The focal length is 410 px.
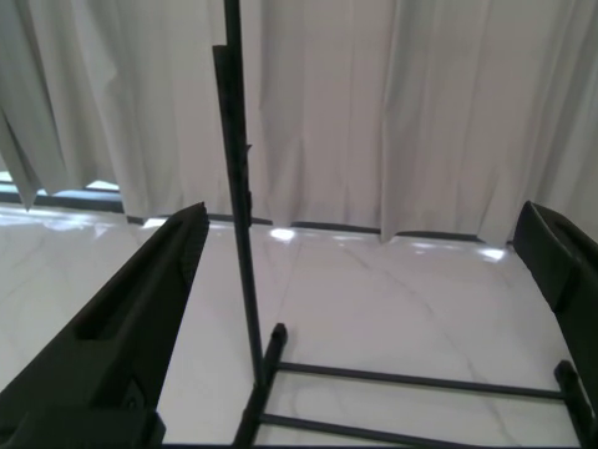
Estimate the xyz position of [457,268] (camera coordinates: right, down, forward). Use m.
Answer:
(0.549, 0.153, 1.345)

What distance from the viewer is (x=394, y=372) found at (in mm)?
987

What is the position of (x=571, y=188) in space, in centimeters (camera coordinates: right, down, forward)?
(87.3, -11.4, 121.7)

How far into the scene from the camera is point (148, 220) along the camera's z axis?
1.59m

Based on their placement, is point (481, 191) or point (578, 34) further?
point (481, 191)

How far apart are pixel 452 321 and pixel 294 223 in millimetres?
684

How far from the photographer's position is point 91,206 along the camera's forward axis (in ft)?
5.38

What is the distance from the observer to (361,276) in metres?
1.32

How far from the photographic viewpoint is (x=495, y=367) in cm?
98.8

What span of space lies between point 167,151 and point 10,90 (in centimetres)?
50.9

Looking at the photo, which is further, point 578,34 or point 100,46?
point 100,46

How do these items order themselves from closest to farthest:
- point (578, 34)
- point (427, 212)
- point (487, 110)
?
point (578, 34)
point (487, 110)
point (427, 212)

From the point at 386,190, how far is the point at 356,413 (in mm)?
757

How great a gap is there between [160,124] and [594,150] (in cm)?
146.8

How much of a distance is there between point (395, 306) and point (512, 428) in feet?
1.45

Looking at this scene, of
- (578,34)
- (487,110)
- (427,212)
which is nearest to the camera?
(578,34)

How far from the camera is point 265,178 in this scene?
58.23 inches

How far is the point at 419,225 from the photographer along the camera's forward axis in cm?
148.3

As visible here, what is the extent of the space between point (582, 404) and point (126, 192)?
1.52 metres

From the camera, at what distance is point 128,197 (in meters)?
1.53

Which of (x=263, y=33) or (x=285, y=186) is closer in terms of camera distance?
(x=263, y=33)

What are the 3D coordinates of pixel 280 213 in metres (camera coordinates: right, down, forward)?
(-0.061, -0.038, 1.521)

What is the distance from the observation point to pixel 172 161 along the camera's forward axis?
1525 millimetres
